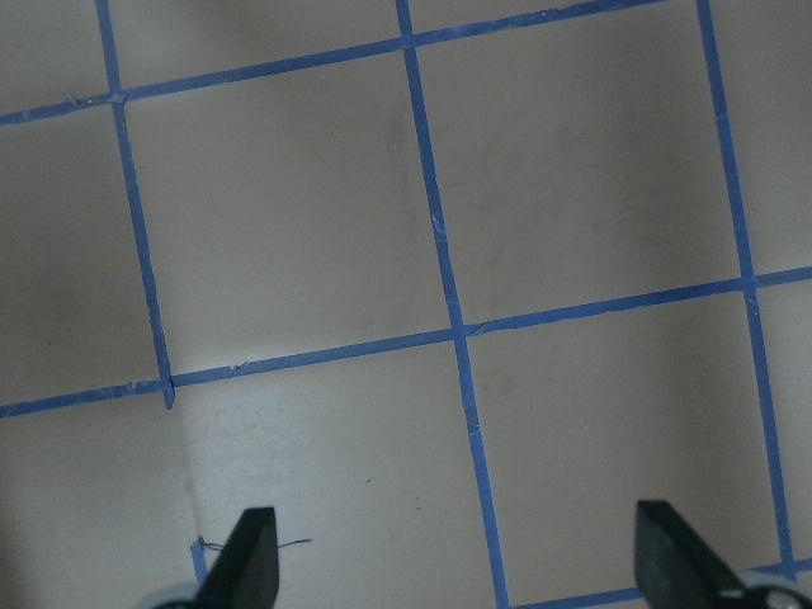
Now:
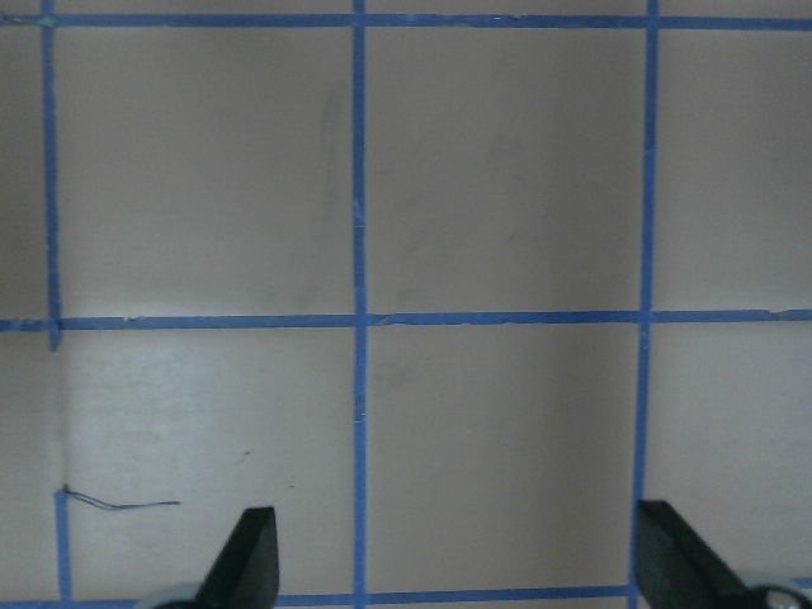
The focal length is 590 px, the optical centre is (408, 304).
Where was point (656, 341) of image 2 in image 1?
[765, 307]
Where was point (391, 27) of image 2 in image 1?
[442, 41]
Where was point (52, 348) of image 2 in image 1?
[168, 405]
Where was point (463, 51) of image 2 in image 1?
[517, 50]
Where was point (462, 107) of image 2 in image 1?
[525, 105]
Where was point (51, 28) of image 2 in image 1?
[121, 104]
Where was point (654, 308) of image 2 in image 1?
[756, 273]
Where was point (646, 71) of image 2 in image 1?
[705, 35]
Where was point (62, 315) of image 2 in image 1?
[172, 372]
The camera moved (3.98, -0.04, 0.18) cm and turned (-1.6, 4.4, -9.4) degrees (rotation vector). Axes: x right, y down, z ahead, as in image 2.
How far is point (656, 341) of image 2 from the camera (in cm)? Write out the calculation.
In image 1: (765, 307)
Lens distortion: small
Corrected for the turn = (765, 307) rotated by (1.6, -4.4, 9.4) degrees = (702, 343)
Disparity in x = 702 - 656 = 46 px
Pixels from centre = 702 - 408 = 294 px
Depth = (focal length × move right - pixels from centre × move ahead) / disparity = (590 × 3.98 - 294 × 0.18) / 46 = (2348.2 - 52.92) / 46 = 2295.28 / 46 = 49.9 cm
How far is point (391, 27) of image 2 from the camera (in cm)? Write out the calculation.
In image 1: (442, 41)
Lens distortion: small
Corrected for the turn = (442, 41) rotated by (1.6, -4.4, 9.4) degrees = (441, 28)
Disparity in x = 441 - 391 = 50 px
Pixels from centre = 441 - 408 = 33 px
Depth = (focal length × move right - pixels from centre × move ahead) / disparity = (590 × 3.98 - 33 × 0.18) / 50 = (2348.2 - 5.94) / 50 = 2342.26 / 50 = 46.8 cm
